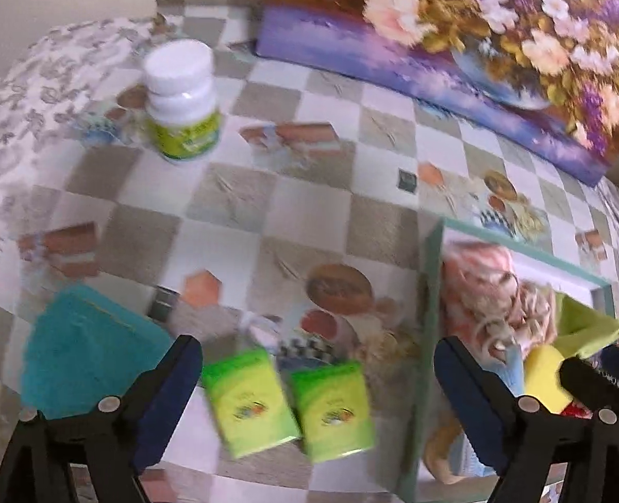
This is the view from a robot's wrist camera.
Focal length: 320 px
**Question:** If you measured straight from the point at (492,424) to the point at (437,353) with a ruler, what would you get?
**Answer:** 4.4 cm

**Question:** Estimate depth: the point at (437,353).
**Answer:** 10.7 cm

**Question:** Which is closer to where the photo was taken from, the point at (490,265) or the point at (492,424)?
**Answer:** the point at (492,424)

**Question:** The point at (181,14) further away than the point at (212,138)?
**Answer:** yes

